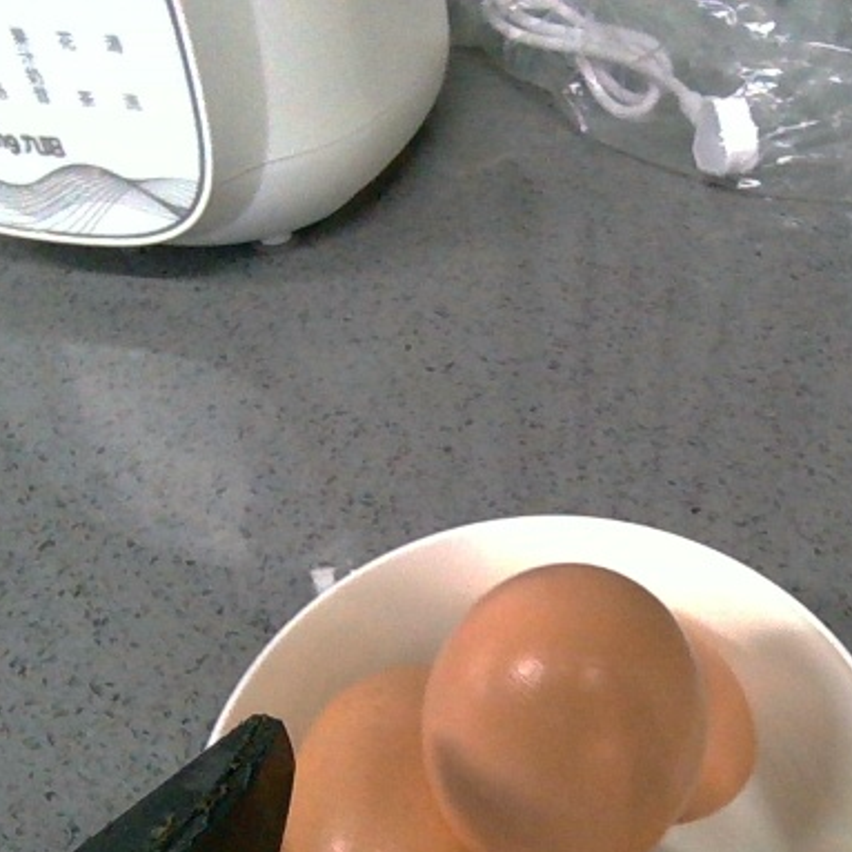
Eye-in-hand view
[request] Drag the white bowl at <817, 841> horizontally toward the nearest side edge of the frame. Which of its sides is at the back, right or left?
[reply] Left
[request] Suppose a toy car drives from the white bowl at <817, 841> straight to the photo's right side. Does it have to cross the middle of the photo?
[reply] No
